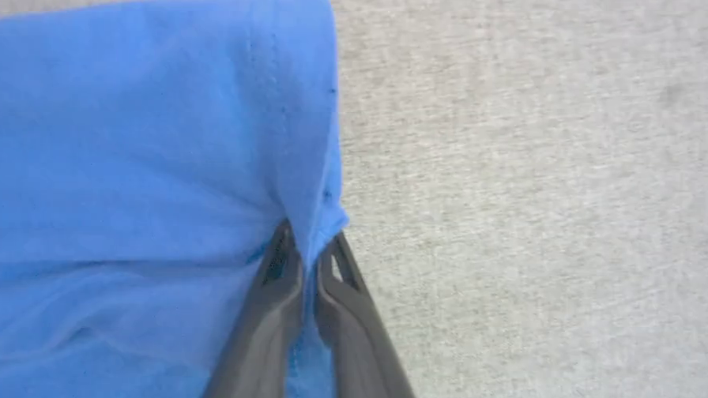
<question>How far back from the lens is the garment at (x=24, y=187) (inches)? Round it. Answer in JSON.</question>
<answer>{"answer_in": 3}</answer>
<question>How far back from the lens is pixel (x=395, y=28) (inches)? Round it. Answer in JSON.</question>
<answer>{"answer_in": 5}</answer>
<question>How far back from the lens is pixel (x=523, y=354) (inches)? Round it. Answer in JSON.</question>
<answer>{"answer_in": 6}</answer>
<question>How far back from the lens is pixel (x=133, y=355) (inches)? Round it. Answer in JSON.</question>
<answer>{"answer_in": 4}</answer>
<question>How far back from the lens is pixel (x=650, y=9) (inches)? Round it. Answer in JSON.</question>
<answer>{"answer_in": 6}</answer>
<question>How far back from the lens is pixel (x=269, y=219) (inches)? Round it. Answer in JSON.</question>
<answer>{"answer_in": 4}</answer>
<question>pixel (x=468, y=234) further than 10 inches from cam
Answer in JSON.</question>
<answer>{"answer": false}</answer>
